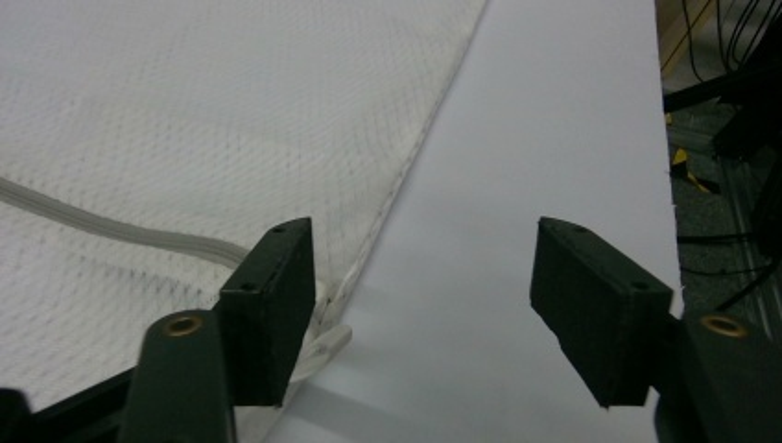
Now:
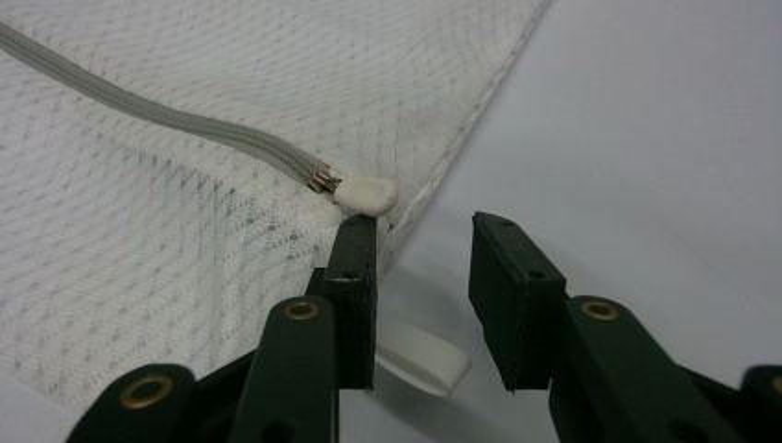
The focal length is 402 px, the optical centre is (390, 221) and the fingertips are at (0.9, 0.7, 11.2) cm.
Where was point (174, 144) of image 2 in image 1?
[147, 259]
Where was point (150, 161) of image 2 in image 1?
[128, 275]
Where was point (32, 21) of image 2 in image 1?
[16, 169]
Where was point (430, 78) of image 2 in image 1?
[350, 177]
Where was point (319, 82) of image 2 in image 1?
[263, 190]
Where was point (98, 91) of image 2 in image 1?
[78, 220]
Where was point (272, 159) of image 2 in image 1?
[228, 262]
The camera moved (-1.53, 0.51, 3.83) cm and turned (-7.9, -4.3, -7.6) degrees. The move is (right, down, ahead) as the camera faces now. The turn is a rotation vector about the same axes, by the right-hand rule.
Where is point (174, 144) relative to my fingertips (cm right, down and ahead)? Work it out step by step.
In image 1: (147, 259)
Lens distortion: small
With the camera's turn undone = (147, 259) rotated by (7.9, 4.3, 7.6) degrees = (187, 174)
Shift in y = 174 − 144 = 30 px
Pixels from centre = 174 − 221 = -47 px
Depth = (focal length × move down − pixels from centre × move ahead) / shift = (402 × 0.51 − (-47) × 3.83) / 30 = (205.02 − (-180.01)) / 30 = 385.03 / 30 = 12.8 cm
Right of the camera = (x − centre x) × depth / focal length = (174 − 390) × 12.8 / 402 = -6.9 cm
Down from the camera = (y − centre y) × depth / focal length = (144 − 221) × 12.8 / 402 = -2.5 cm
Offset = (right, down, depth) − fingertips = (-6.9, -2.5, 12.8) − (0.9, 0.7, 11.2) = (-7.8, -3.2, 1.6) cm
Between the fingers? no
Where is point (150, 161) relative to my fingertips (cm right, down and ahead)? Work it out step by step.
In image 1: (128, 275)
Lens distortion: small
With the camera's turn undone = (128, 275) rotated by (7.9, 4.3, 7.6) degrees = (169, 187)
Shift in y = 187 − 161 = 26 px
Pixels from centre = 187 − 221 = -34 px
Depth = (focal length × move down − pixels from centre × move ahead) / shift = (402 × 0.51 − (-34) × 3.83) / 26 = (205.02 − (-130.22)) / 26 = 335.24 / 26 = 12.9 cm
Right of the camera = (x − centre x) × depth / focal length = (150 − 390) × 12.9 / 402 = -7.7 cm
Down from the camera = (y − centre y) × depth / focal length = (161 − 221) × 12.9 / 402 = -1.9 cm
Offset = (right, down, depth) − fingertips = (-7.7, -1.9, 12.9) − (0.9, 0.7, 11.2) = (-8.6, -2.6, 1.7) cm
Between the fingers? no
